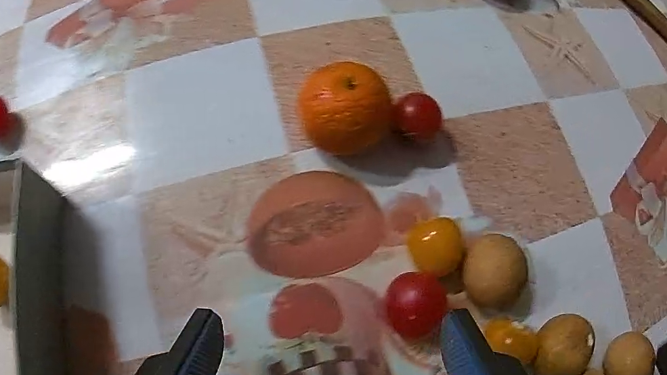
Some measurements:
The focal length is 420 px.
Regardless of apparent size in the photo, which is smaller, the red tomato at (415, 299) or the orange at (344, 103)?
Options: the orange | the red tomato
the red tomato

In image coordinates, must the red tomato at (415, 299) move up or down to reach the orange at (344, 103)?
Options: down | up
up

